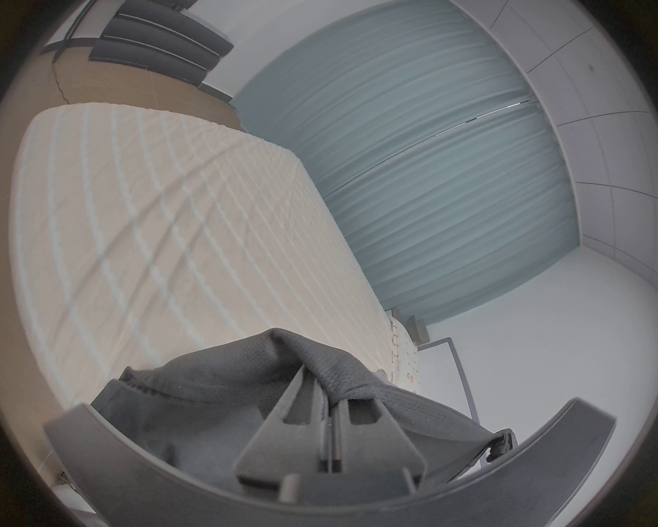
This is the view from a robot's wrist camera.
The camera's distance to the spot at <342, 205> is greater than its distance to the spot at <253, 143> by eight hundred seventy-five millimetres.
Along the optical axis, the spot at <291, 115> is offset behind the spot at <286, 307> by nine hundred two millimetres.
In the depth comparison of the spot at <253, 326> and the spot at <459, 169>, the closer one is the spot at <253, 326>.
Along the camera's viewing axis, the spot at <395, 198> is one thousand four hundred twenty-two millimetres out.
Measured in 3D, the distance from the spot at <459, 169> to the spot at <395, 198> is six hundred twenty-six millimetres.
